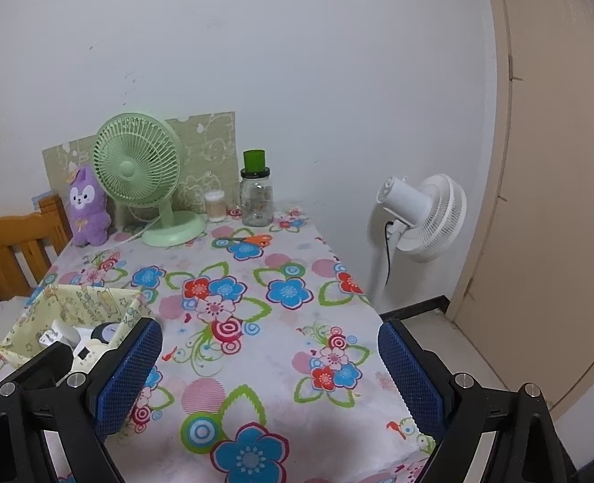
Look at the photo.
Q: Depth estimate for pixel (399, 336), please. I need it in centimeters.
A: I'd say 9.7 centimetres.
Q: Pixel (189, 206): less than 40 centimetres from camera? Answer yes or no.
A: No
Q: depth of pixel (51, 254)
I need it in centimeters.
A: I'd estimate 65.5 centimetres.
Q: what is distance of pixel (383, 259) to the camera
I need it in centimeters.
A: About 108.0 centimetres from the camera.
